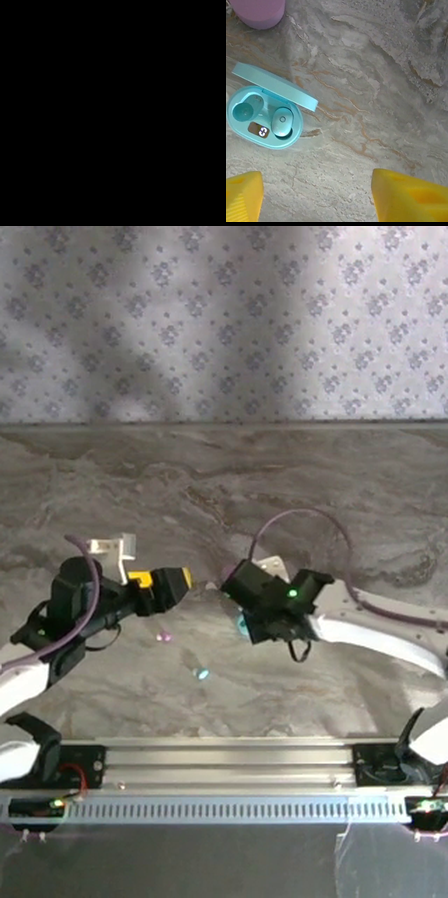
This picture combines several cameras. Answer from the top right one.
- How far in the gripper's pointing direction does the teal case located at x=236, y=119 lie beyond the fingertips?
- 5.6cm.
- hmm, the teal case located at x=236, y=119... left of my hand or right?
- Left.
